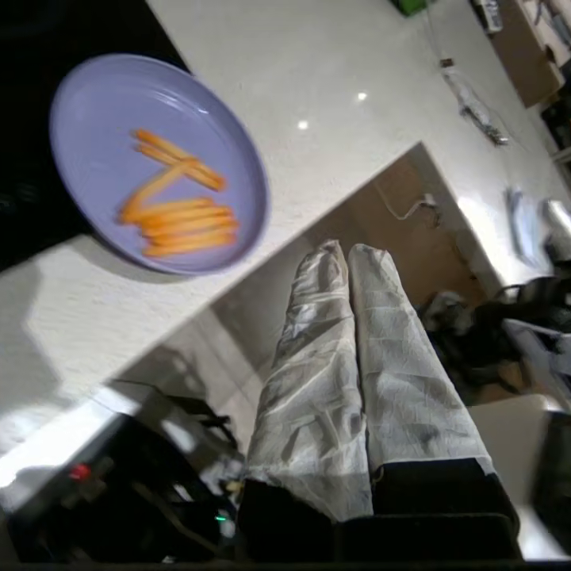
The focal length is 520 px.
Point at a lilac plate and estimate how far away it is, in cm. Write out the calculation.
Position in the image: (123, 93)
Opposite edges: (89, 60), (227, 266)
Apparent size = sqrt((227 - 89)**2 + (266 - 60)**2) = 248 px
Actual size ~ 19.6 cm
Distance from the camera = focal length * actual size / apparent size = 520 * 19.6 / 248 = 41.1 cm
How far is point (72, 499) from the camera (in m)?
0.897
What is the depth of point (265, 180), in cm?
50.0
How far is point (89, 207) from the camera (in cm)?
39.3
